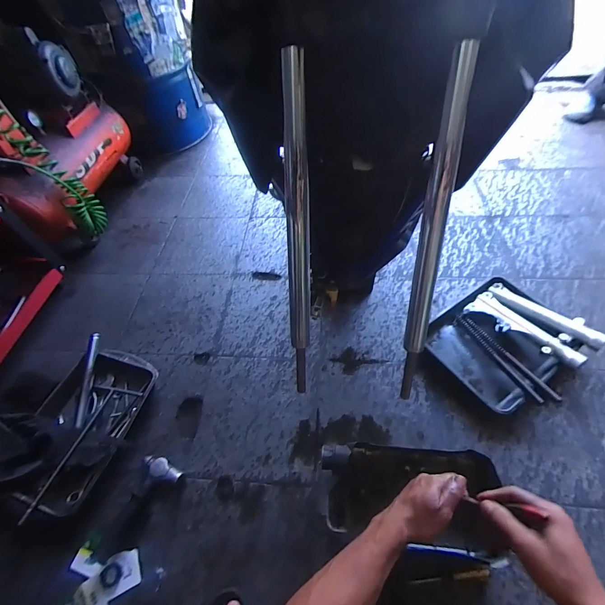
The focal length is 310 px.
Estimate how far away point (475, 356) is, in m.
0.765
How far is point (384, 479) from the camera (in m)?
0.565
